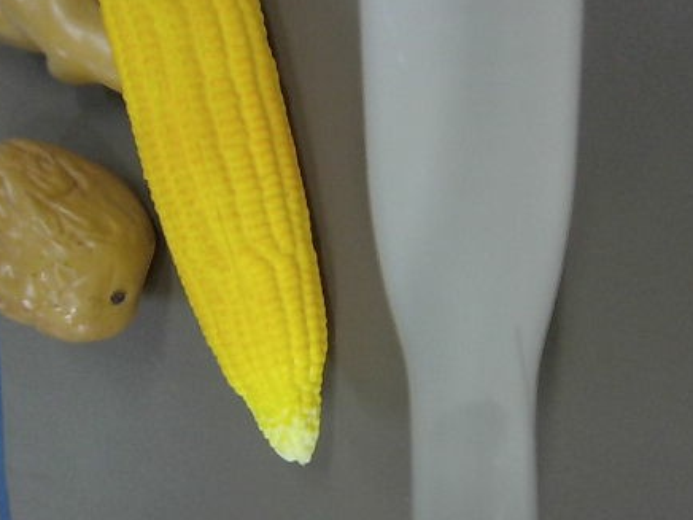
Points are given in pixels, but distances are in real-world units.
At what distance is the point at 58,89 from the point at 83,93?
15mm

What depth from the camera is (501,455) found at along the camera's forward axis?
0.165 meters

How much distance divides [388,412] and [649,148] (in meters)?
0.128

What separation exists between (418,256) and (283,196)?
91 mm

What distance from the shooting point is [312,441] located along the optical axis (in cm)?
25.9

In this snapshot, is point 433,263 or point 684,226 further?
point 684,226

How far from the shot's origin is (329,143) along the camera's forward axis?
0.851 feet

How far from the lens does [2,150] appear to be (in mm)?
288

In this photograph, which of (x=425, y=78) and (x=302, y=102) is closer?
(x=425, y=78)

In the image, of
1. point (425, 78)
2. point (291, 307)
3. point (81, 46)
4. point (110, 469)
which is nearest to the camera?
point (425, 78)

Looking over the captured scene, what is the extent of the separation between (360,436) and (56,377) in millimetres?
162

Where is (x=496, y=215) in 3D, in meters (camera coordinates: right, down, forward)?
(0.033, -0.010, 0.161)

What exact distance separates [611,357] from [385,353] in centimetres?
7.9

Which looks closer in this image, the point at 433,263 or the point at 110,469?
the point at 433,263

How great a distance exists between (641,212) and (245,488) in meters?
0.194

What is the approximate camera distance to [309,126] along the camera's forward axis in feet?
0.862

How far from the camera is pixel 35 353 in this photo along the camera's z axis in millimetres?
361

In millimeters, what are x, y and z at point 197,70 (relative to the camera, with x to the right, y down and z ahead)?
(-46, -59, 234)

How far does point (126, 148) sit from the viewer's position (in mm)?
309

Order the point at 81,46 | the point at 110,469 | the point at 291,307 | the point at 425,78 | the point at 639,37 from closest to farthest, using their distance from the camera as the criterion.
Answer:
1. the point at 425,78
2. the point at 639,37
3. the point at 291,307
4. the point at 81,46
5. the point at 110,469

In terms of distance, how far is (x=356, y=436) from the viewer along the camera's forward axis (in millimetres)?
275

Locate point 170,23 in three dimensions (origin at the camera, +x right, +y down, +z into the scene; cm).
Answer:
(-5.4, -7.3, 23.3)

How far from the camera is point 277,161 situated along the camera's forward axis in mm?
243
